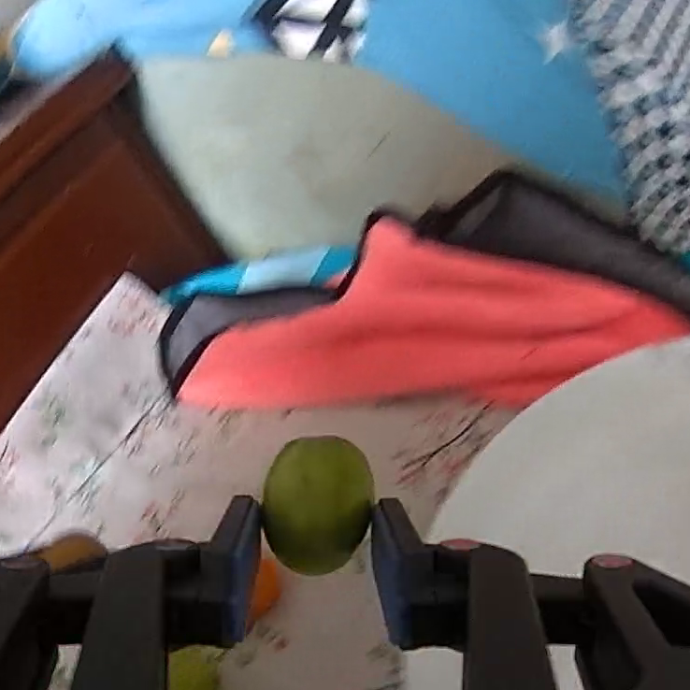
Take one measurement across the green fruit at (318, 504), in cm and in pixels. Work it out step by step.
Actual span ≈ 2.9 cm
Edge pixels: (318, 438), (318, 574)
Apparent span = 574 - 438 = 136 px
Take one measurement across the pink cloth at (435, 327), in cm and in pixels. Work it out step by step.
Actual span ≈ 6.9 cm
Edge pixels: (434, 242), (437, 393)
Apparent span = √((437 - 434)² + (393 - 242)²) = 151 px
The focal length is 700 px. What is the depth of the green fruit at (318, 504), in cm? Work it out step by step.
Distance from the camera = focal length · actual span / apparent span = 700 · 2.9 / 136 = 14.9 cm
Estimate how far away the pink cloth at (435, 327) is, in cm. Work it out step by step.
Distance from the camera = focal length · actual span / apparent span = 700 · 6.9 / 151 = 32.0 cm
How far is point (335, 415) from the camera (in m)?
0.343
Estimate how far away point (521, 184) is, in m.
0.332
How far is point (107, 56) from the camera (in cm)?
43.9
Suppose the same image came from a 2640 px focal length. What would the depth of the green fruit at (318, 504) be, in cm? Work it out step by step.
Distance from the camera = focal length · actual span / apparent span = 2640 · 2.9 / 136 = 56.3 cm
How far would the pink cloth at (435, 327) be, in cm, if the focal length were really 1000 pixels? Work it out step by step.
Distance from the camera = focal length · actual span / apparent span = 1000 · 6.9 / 151 = 45.7 cm
